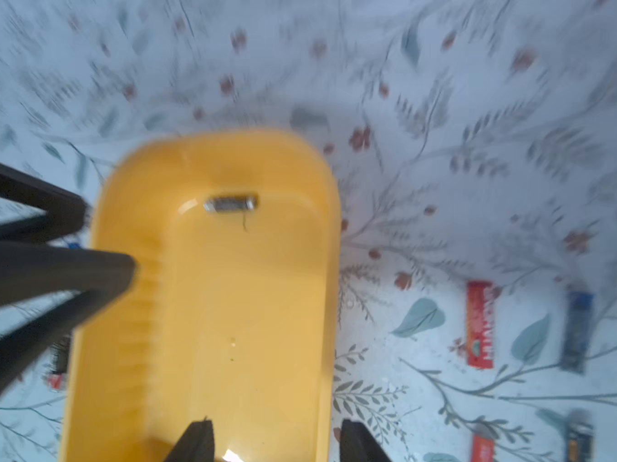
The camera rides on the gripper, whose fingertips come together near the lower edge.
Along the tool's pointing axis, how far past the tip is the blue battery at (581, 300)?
3.3 inches.
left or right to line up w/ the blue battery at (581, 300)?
Right.
